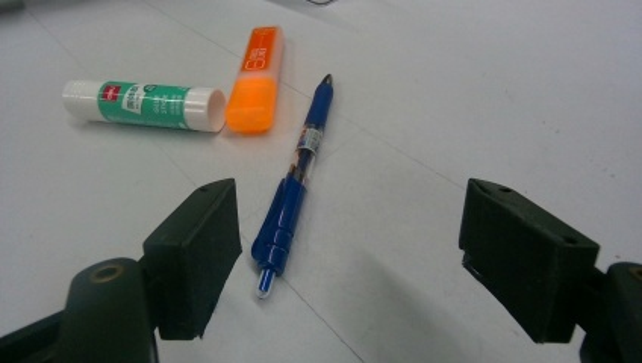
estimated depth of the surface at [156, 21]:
308 mm
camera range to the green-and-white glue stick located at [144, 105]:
188 mm
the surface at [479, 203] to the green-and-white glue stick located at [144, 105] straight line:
182 mm
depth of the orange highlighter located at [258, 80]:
200 mm
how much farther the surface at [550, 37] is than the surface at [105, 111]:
52 mm
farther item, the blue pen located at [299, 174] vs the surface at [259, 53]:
the surface at [259, 53]
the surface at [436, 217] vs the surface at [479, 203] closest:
the surface at [479, 203]
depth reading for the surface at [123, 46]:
280 mm
